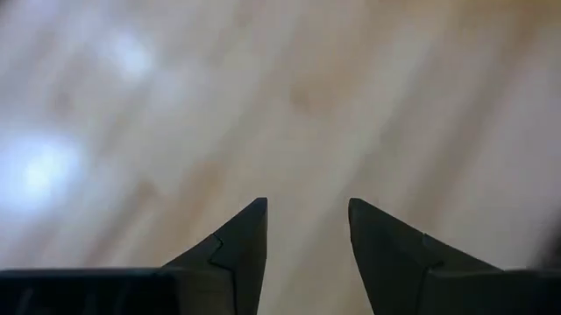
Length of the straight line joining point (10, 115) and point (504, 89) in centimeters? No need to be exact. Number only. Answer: 55
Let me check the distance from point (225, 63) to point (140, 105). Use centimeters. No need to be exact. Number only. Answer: 11
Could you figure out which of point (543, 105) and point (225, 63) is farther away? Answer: point (225, 63)
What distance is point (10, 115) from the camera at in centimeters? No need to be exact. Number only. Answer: 37
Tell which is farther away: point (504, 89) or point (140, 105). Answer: point (140, 105)
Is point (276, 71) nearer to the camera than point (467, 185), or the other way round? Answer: point (467, 185)
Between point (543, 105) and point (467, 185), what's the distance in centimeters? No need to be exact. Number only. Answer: 9
